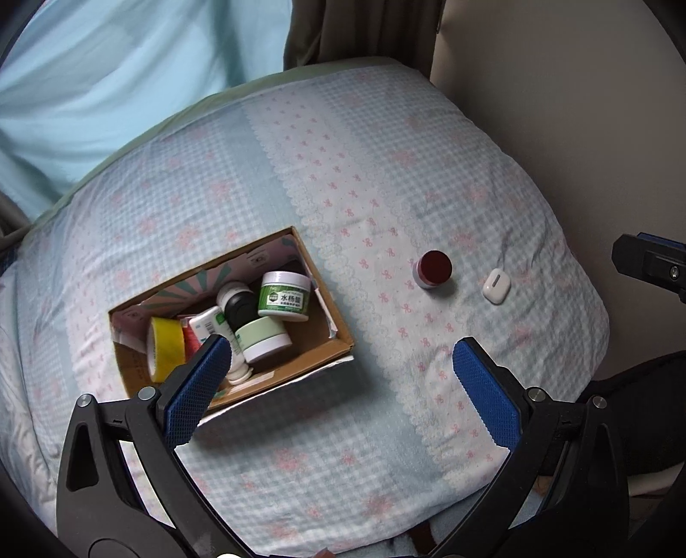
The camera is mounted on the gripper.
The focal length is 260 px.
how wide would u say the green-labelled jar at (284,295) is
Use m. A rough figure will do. 0.06
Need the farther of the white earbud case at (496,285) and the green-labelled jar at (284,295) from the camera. white earbud case
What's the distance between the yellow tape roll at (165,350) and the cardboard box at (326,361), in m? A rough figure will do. 0.21
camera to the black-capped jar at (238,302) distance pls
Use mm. 324
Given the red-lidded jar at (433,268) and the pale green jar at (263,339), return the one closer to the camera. pale green jar
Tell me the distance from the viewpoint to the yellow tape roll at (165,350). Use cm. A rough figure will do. 27
